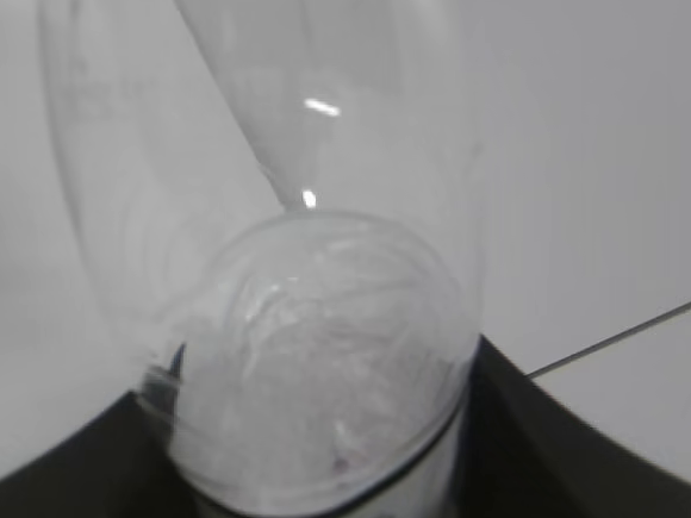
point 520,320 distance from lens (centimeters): 33.7
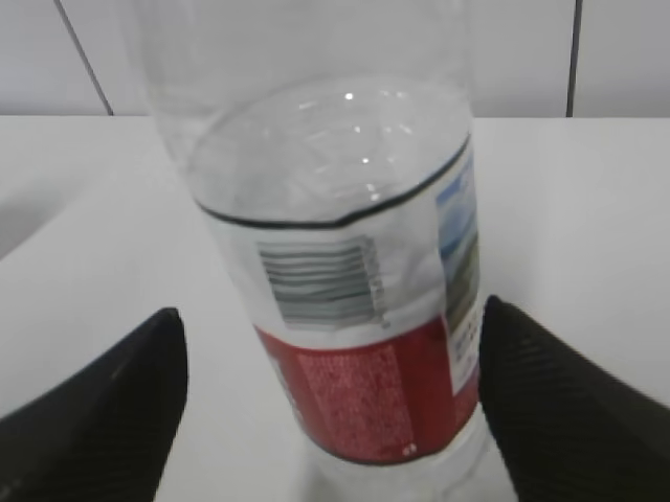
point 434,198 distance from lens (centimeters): 29.1
